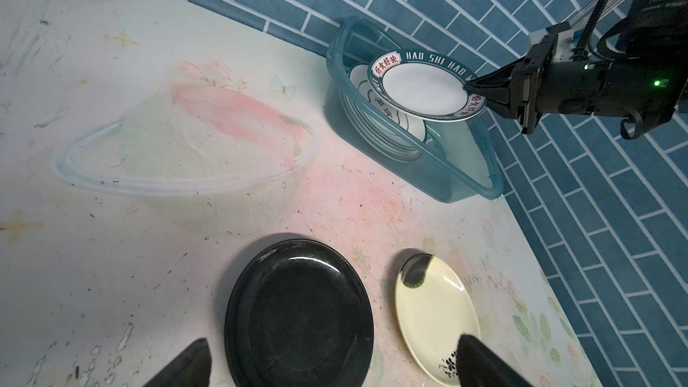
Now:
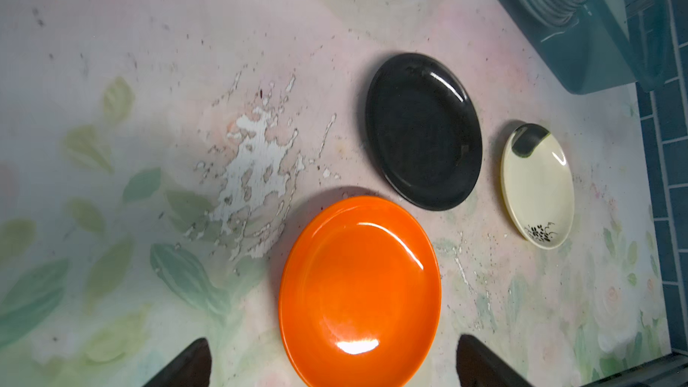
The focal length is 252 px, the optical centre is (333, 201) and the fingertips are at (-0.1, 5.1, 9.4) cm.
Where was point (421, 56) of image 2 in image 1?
[290, 240]
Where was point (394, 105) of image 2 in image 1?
[264, 307]
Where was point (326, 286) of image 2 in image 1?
out of view
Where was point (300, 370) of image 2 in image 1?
out of view
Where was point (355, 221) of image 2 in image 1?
out of view
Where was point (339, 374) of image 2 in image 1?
out of view
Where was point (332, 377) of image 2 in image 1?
out of view
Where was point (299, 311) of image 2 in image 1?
out of view
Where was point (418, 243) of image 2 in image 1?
out of view
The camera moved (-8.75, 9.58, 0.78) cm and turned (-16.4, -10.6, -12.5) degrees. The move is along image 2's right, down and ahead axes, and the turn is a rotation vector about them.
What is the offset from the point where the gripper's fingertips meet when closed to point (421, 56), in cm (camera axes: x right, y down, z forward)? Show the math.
In image 1: (290, 240)
Lens distortion: small, but non-square pixels can throw off triangulation
Depth by eye ~ 25.4 cm
Right of the camera ~ 9.0 cm
Down from the camera ~ -13.8 cm
Offset = (right, down, depth) - fingertips = (9.0, -13.8, 25.4) - (-0.1, 5.1, 9.4) = (9.1, -18.9, 16.0) cm
Between the fingers? no
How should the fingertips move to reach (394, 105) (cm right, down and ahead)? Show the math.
In image 1: (264, 307)
Lens distortion: small, but non-square pixels can throw off triangulation
Depth by eye ~ 24.5 cm
Right of the camera ~ 6.0 cm
Down from the camera ~ -8.7 cm
Offset = (right, down, depth) - fingertips = (6.0, -8.7, 24.5) - (-0.1, 5.1, 9.4) = (6.1, -13.8, 15.1) cm
Between the fingers? no
